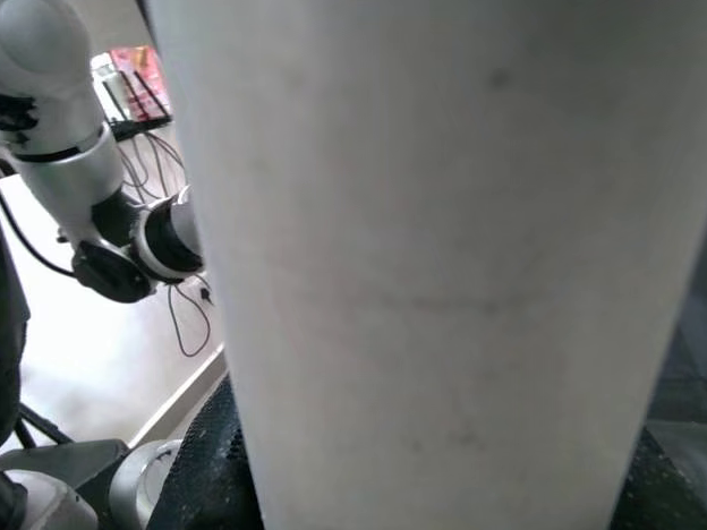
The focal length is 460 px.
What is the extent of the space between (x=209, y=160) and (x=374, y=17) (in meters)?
0.023

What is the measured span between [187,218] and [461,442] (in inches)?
12.87

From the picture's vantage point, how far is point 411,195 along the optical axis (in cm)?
4.3

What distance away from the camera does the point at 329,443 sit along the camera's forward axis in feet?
0.185

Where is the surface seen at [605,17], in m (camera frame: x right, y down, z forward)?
(0.021, -0.020, 0.037)

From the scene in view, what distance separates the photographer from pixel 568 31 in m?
0.037

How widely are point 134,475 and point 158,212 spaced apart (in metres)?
0.225

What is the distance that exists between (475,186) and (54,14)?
329 millimetres

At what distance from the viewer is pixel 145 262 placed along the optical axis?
1.194 ft

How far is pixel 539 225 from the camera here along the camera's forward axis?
0.141ft

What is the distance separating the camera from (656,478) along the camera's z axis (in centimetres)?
6.3

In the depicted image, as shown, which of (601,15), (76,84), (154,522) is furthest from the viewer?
(76,84)

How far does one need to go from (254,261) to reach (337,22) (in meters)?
0.026

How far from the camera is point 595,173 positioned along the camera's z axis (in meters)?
0.041

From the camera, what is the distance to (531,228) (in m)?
0.043

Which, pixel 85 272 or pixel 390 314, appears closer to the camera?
pixel 390 314

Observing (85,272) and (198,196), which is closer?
(198,196)

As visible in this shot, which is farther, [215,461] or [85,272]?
[85,272]

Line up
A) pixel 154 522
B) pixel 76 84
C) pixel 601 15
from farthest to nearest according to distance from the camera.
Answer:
pixel 76 84, pixel 154 522, pixel 601 15

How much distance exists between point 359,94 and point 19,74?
1.045ft

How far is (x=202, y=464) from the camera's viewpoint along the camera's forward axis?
64mm

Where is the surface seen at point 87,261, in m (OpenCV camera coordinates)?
(-0.215, -0.003, 0.370)

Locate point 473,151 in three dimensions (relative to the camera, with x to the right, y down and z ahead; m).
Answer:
(0.011, -0.010, 0.041)
